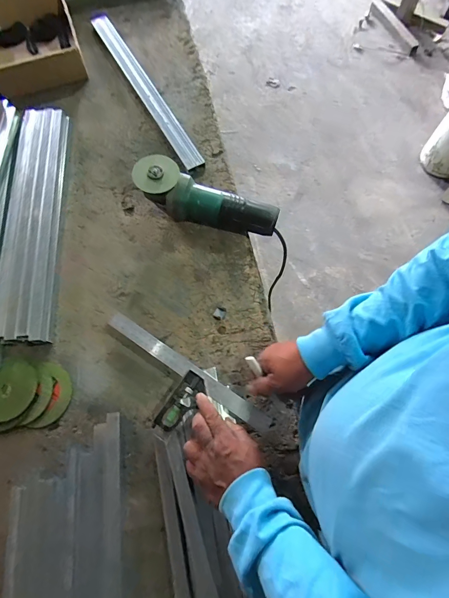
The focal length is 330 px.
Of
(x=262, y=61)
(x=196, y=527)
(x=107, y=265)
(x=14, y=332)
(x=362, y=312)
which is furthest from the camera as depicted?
(x=262, y=61)

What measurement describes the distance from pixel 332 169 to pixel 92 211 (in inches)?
49.80

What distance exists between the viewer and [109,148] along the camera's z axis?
713 millimetres

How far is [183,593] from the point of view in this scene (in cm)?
43.7

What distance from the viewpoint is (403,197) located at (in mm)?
1507

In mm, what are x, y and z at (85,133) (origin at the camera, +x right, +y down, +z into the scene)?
(-313, -372, 731)

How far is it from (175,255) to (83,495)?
418mm

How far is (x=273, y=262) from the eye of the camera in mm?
1390

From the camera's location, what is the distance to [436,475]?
0.22 metres

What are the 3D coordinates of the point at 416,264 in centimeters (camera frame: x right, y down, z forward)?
(22.8, -4.1, 38.6)

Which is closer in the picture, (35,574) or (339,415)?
(339,415)

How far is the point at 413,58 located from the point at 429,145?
2.405ft

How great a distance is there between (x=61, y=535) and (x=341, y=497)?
401mm

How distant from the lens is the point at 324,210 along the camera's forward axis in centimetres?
148.0

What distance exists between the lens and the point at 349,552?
300mm

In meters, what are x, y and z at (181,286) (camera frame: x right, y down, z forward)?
(-0.080, -0.022, 0.607)

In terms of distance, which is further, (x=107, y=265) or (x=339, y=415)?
(x=107, y=265)

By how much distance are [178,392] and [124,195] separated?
417mm

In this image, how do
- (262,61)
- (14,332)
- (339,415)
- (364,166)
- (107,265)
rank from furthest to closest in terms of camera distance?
1. (262,61)
2. (364,166)
3. (107,265)
4. (14,332)
5. (339,415)

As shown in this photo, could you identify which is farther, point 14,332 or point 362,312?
point 14,332

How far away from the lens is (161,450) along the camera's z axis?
49.0 centimetres

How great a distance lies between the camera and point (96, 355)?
0.57m

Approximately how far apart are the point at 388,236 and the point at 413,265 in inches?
45.37
